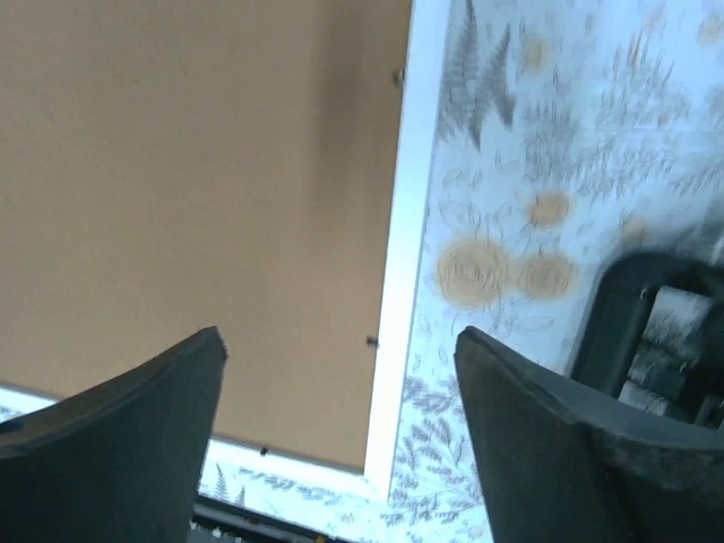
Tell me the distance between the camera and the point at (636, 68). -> Approx. 24.9cm
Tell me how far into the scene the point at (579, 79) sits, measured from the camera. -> Approx. 25.6cm
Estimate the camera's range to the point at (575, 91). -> Approx. 25.8cm
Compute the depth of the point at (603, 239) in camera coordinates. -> Approx. 27.7cm
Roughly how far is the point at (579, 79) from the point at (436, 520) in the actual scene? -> Approx. 30.6cm
